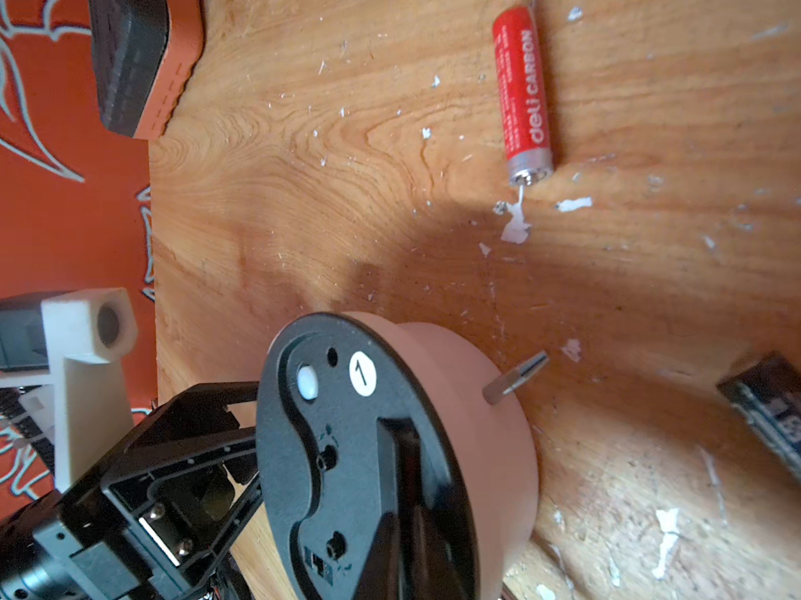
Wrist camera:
Given that the red battery located at (519, 67) won't move, must the black-and-yellow battery located at (772, 396) go left or right to reach it?
=> left
To land on the red battery located at (519, 67), should the black-and-yellow battery located at (772, 396) move up or down on screen?
=> up
